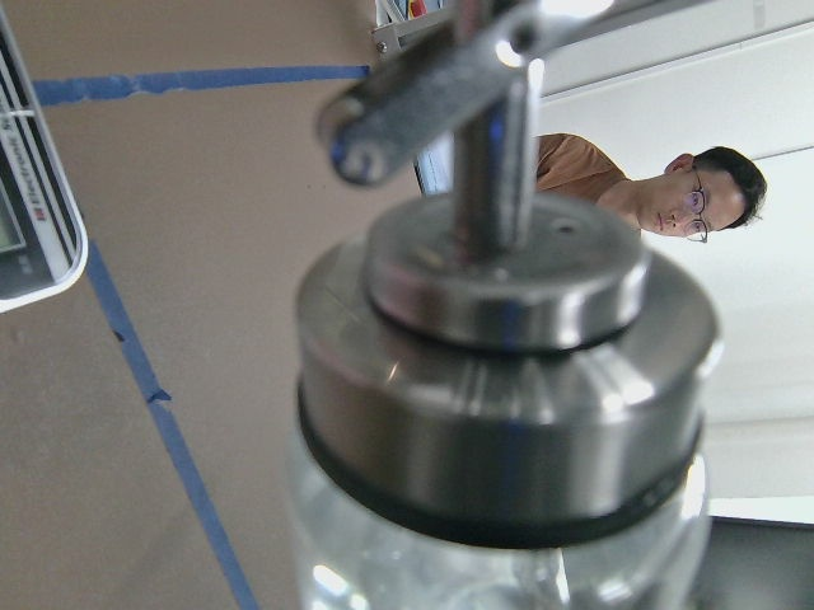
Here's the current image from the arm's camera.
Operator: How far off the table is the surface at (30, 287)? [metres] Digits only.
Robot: 0.020
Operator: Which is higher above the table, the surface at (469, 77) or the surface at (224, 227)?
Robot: surface at (469, 77)
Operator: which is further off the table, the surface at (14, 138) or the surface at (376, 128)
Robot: surface at (376, 128)
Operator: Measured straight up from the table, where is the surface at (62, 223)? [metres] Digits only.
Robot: 0.020
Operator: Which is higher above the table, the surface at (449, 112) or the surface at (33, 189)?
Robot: surface at (449, 112)
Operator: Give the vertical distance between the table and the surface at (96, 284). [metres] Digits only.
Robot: 0.000
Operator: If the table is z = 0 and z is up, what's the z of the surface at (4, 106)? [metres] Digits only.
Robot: 0.019
